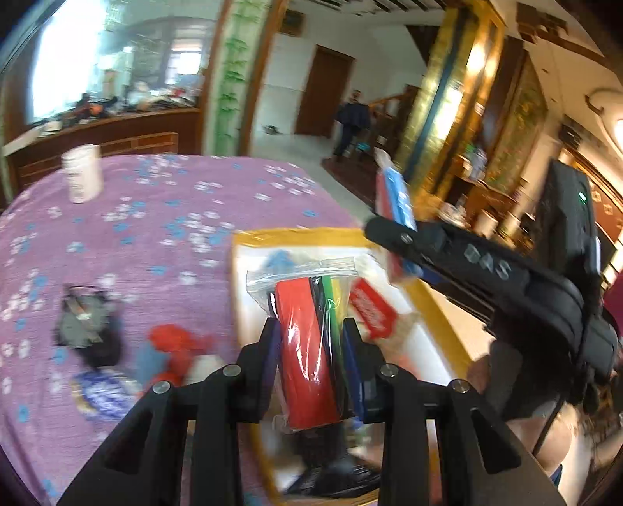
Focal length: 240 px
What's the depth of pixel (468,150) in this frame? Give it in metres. 1.725
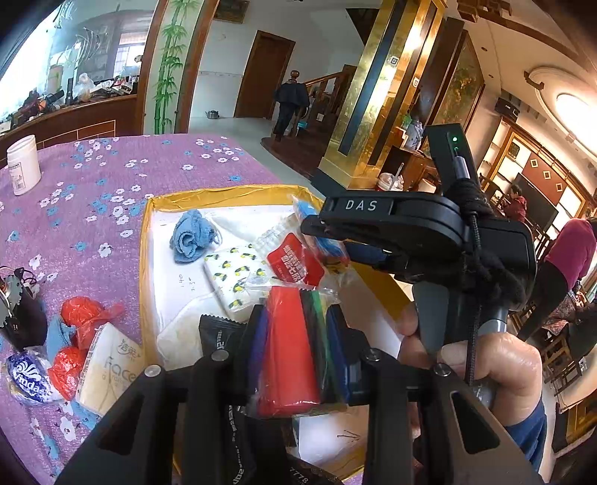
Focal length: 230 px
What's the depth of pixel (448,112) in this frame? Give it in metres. 2.505
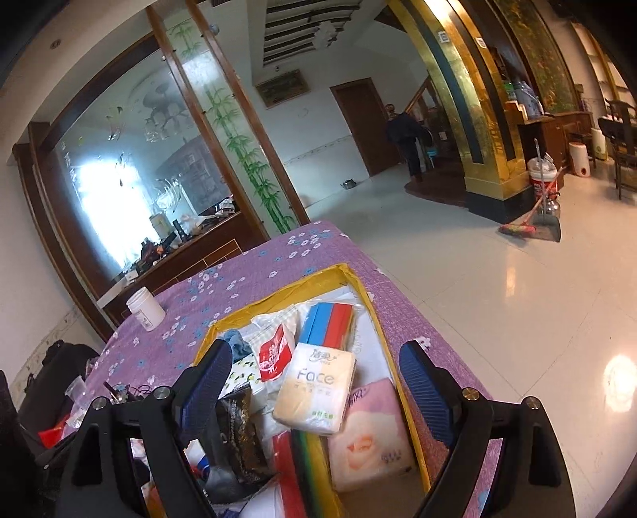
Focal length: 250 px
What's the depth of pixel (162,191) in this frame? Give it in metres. 1.206
